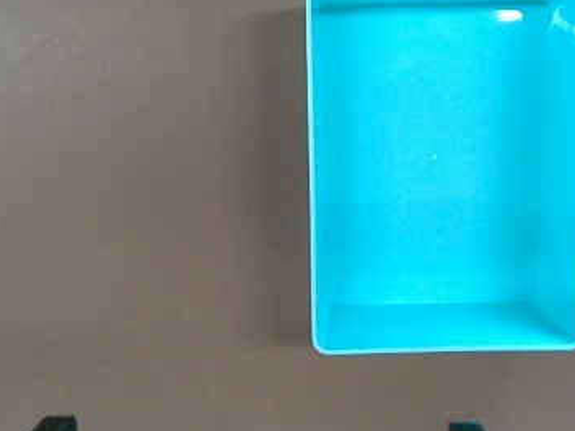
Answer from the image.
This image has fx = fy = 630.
[request] Checking: how far is pixel x=67, y=215 from pixel x=132, y=197 in inches? Just the number.
[reply] 3
[request] Is the gap between the camera and pixel x=179, y=127 smaller than 10 inches?
[reply] nope
[request] how far away is pixel x=67, y=215 from the camera in this shot
Use inches. Just the number.
[reply] 25
[request] Looking at this photo, what's the depth of pixel x=44, y=415 in inches? Just the number.
[reply] 27
[request] Need depth of pixel x=0, y=88 from the camera. Use inches. Just the number.
[reply] 24
[request] camera to pixel x=18, y=317 distance pls
Use inches. Just the number.
[reply] 26
